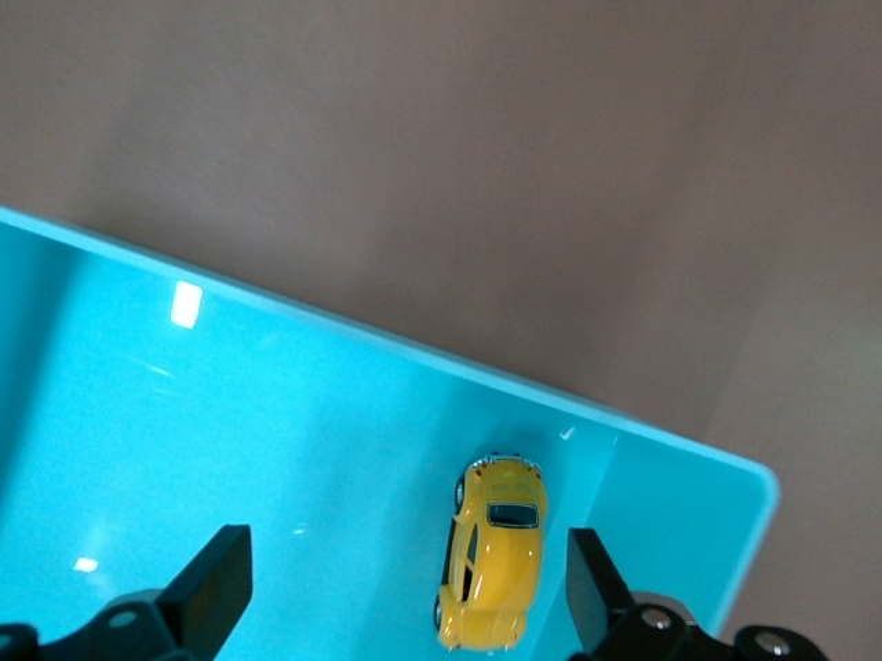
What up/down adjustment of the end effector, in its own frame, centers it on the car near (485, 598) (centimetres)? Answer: 6.1 down
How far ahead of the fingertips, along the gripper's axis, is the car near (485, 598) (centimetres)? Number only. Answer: 6.7
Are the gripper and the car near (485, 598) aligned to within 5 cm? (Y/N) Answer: N
